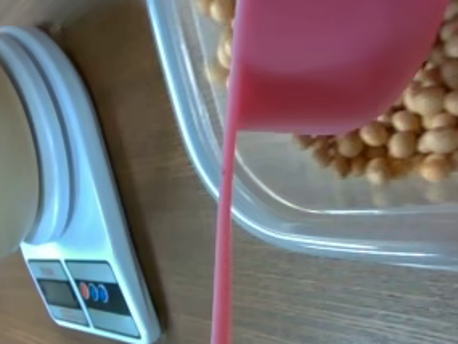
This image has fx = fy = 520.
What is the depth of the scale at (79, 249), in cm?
34.2
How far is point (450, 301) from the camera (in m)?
0.181
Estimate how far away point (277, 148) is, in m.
0.150
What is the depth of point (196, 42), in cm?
14.0
